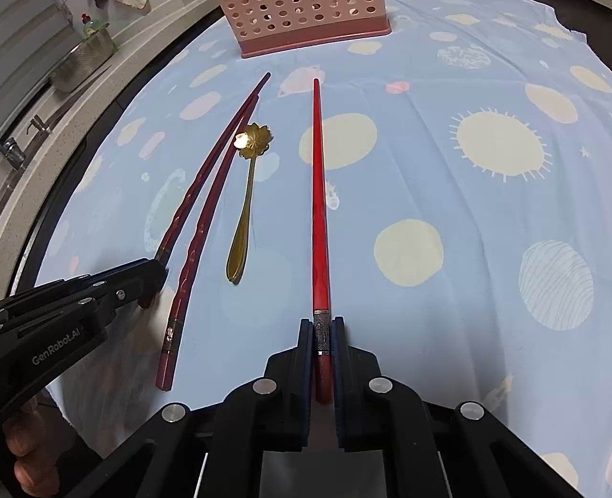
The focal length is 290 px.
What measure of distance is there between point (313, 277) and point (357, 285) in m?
0.021

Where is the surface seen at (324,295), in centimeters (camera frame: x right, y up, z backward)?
(0.8, -2.1, -13.2)

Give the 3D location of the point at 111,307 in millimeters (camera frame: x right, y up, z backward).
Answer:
(-102, -29, -128)

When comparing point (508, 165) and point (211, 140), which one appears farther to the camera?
point (211, 140)

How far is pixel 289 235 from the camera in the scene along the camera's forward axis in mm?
157

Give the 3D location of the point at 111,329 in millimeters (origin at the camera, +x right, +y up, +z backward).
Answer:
(-134, -54, -165)

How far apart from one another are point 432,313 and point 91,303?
0.503ft

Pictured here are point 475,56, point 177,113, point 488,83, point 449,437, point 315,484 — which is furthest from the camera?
point 177,113

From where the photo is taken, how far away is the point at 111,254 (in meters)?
0.202

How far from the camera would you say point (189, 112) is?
0.890 feet

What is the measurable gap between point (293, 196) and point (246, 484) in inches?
5.80

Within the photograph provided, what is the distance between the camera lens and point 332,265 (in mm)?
141

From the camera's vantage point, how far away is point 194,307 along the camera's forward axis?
153 mm

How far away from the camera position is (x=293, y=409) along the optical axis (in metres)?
0.072

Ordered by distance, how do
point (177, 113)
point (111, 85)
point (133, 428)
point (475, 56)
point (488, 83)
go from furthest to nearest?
point (111, 85) → point (177, 113) → point (475, 56) → point (488, 83) → point (133, 428)

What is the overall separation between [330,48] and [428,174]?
20.5 cm

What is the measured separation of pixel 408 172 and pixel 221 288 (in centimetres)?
12.1

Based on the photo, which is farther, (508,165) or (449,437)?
(508,165)

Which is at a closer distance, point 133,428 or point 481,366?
point 481,366

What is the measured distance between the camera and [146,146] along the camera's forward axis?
0.269 metres

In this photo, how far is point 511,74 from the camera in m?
0.177

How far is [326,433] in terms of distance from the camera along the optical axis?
0.104 meters

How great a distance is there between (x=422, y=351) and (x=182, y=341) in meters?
0.120
